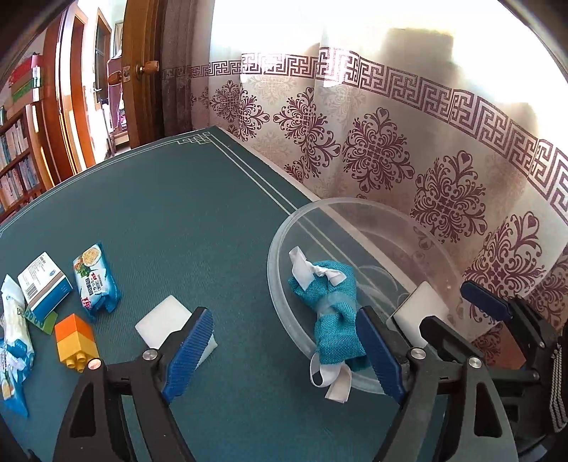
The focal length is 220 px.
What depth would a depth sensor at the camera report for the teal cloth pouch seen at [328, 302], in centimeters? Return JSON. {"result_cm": 14.9}
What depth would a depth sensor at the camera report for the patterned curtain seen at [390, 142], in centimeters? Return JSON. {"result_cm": 27.0}
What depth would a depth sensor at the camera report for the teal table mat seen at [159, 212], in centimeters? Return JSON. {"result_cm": 25.4}
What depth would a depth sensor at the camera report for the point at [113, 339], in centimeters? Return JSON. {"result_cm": 14.0}
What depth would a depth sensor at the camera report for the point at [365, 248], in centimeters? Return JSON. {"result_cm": 25.3}
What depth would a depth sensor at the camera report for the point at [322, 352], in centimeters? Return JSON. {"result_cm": 12.0}
